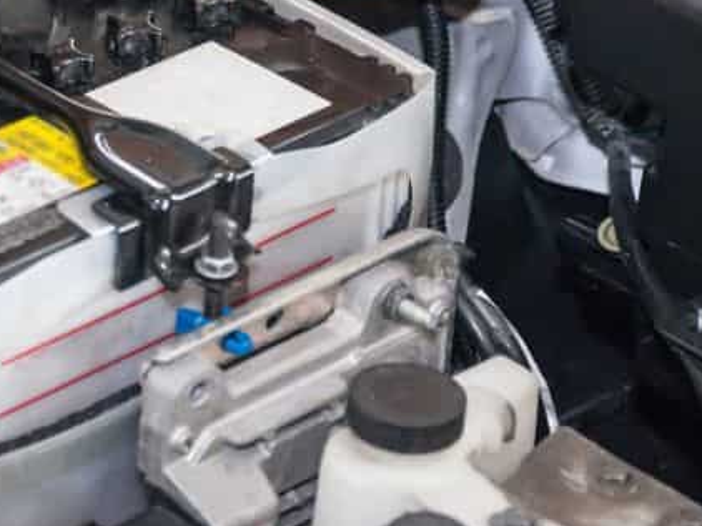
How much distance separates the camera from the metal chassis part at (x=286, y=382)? 46 in.
